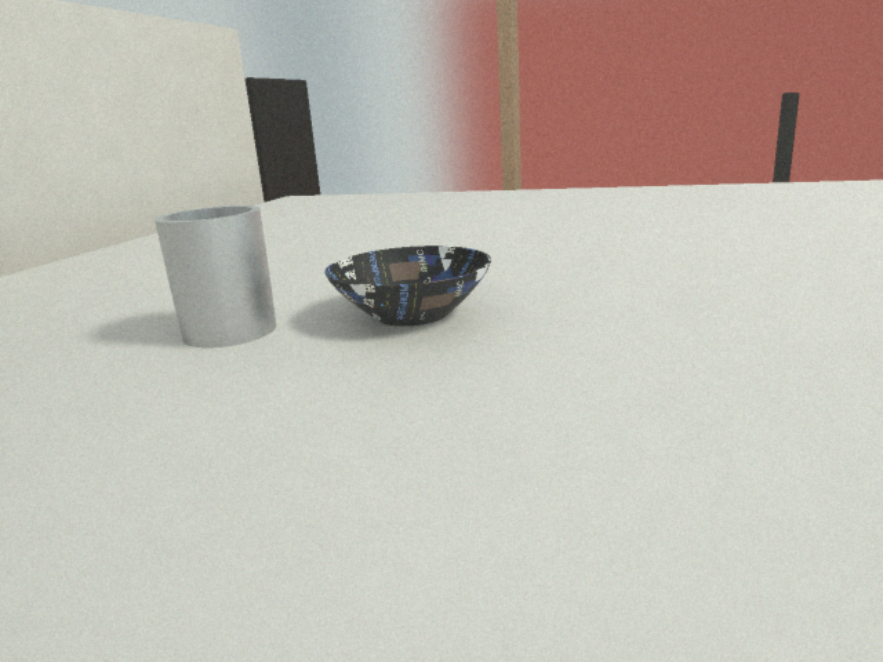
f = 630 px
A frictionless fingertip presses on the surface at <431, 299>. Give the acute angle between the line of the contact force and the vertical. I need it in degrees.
51°
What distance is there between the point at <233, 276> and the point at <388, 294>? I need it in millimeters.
93 mm
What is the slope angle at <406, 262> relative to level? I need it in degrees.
53°
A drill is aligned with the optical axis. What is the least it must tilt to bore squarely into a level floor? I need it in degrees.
71°
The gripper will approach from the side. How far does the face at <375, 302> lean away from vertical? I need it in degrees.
40°
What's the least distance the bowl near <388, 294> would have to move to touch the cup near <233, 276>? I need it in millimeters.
35 mm
